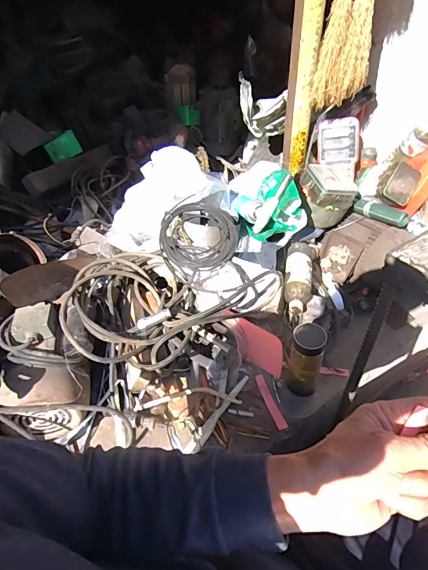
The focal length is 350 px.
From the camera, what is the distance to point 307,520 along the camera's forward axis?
291mm

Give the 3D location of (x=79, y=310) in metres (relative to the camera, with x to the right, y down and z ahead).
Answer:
(-0.279, 0.051, 0.727)

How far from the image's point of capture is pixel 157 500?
31.9cm

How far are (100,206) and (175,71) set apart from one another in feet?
2.78

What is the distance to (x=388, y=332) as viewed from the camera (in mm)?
910

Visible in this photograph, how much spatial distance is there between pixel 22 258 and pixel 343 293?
2.893 ft

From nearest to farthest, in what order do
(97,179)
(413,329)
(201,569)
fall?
(201,569) < (413,329) < (97,179)

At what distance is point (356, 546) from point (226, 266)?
0.57 m

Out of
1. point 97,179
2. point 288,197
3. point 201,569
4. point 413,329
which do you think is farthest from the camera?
point 97,179

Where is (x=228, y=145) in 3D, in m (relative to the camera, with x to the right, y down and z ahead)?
(0.074, -0.717, 1.765)

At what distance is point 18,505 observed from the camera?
254 millimetres

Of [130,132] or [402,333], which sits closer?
[402,333]

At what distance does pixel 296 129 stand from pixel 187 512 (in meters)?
0.98

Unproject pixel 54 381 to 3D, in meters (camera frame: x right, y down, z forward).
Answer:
(-0.302, 0.180, 0.673)

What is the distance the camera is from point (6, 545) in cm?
21.4

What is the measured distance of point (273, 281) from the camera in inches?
32.78

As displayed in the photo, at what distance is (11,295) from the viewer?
0.71 m

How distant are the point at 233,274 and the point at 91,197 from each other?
2.245ft

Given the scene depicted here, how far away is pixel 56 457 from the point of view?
0.32 meters

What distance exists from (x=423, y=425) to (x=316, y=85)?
0.84 metres

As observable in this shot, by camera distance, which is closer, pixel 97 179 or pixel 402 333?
pixel 402 333

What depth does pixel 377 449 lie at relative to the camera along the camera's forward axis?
10.61 inches

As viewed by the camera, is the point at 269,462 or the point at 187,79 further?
the point at 187,79
